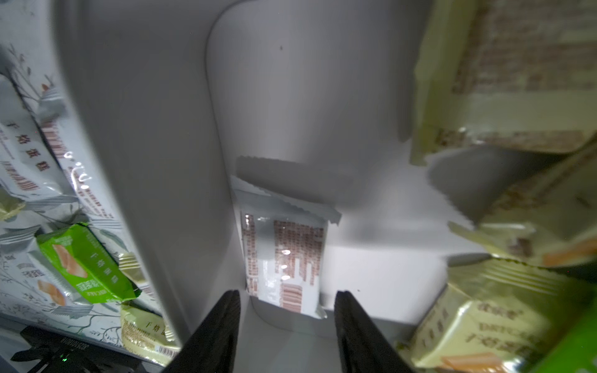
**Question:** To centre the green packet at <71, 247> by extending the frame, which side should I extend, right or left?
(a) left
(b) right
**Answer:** a

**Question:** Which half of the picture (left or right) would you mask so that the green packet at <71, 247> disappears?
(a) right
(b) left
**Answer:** b

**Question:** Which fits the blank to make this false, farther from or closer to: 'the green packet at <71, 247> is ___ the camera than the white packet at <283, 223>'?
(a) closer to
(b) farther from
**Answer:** a

